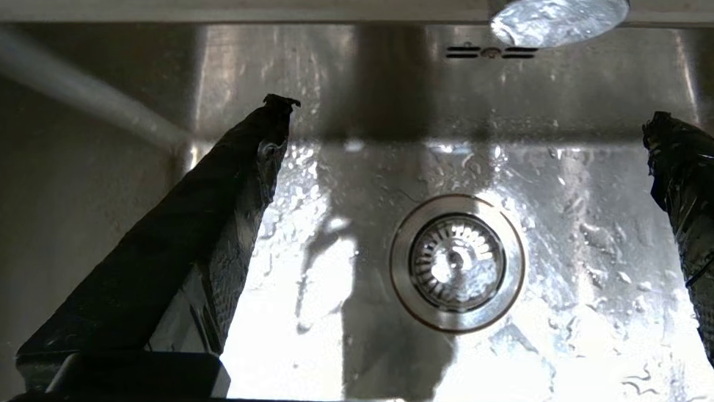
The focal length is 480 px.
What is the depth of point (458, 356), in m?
0.39
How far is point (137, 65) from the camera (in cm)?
26.2
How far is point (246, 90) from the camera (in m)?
0.30
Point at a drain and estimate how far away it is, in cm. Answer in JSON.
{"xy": [456, 253], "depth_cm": 41.2}
